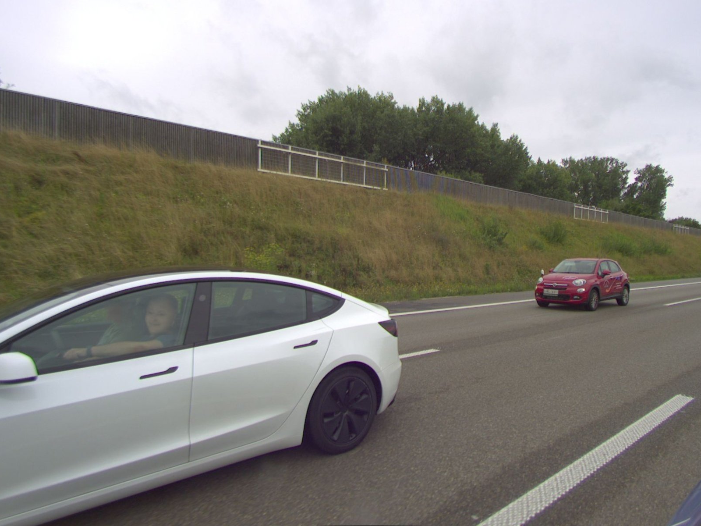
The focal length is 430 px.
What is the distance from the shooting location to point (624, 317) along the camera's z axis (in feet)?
36.3

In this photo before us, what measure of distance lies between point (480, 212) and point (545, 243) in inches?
256

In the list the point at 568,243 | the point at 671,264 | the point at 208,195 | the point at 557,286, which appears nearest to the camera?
the point at 557,286

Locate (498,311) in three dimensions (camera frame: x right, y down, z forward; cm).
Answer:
(428, 135, 1237)

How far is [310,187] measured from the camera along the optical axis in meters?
26.0

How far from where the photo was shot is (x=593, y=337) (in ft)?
27.1

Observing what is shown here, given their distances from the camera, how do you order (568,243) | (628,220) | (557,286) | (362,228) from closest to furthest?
(557,286)
(362,228)
(568,243)
(628,220)

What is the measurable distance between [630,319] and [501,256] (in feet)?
61.4

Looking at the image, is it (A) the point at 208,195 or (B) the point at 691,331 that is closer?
(B) the point at 691,331

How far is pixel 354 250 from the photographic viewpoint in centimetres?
2238

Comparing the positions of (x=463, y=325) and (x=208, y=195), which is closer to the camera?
(x=463, y=325)

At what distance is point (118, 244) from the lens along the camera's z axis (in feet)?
51.7

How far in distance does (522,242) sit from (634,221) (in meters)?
42.8

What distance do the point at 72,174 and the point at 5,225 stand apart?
443 centimetres

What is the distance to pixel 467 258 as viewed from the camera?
27147 mm

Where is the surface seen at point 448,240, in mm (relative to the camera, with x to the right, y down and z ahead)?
(6384, -1394, 28012)

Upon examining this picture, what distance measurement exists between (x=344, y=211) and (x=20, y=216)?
604 inches

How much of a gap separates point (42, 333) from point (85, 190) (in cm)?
1693

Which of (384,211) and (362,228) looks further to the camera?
(384,211)

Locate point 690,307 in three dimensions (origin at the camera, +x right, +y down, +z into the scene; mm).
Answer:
(10806, 1364, 13313)

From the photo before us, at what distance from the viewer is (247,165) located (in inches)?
1030

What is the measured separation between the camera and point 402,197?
31.3 meters

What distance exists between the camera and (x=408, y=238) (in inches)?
1022
